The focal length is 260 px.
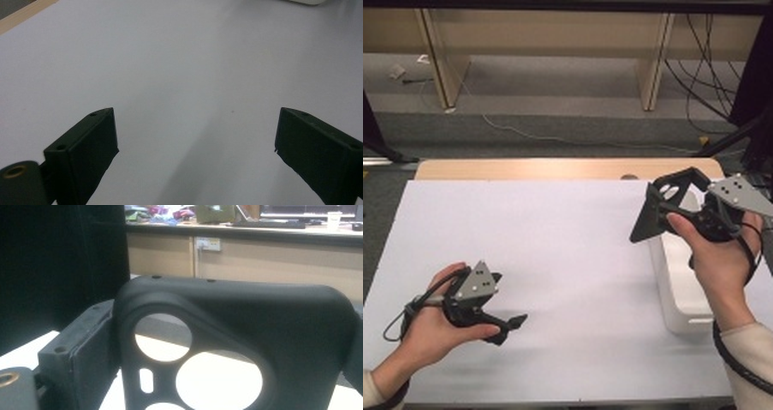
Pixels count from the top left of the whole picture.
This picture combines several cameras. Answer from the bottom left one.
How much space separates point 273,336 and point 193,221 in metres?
1.835

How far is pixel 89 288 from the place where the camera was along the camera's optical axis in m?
1.605

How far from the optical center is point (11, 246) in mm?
1244

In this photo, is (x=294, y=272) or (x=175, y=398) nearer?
(x=175, y=398)

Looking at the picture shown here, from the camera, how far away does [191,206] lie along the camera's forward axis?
198.0 centimetres

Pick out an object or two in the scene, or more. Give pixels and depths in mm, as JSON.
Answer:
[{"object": "black phone case", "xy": [292, 331], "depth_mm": 80}]

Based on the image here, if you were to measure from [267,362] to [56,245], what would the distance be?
158.8 cm

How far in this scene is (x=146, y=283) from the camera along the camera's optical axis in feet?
0.274

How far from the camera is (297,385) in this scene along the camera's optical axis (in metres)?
0.086

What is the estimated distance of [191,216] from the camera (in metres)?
1.946

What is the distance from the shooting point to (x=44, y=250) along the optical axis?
1397 mm

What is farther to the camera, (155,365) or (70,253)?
(70,253)

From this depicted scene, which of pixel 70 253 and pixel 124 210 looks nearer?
pixel 124 210

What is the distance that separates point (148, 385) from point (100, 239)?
4.993 feet

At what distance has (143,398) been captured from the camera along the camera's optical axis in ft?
0.306

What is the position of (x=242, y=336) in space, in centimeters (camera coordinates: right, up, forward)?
(1.9, -0.9, 8.1)

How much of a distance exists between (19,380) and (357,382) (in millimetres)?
97

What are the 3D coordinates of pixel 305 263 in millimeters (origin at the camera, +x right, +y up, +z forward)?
(717, 254, 1445)
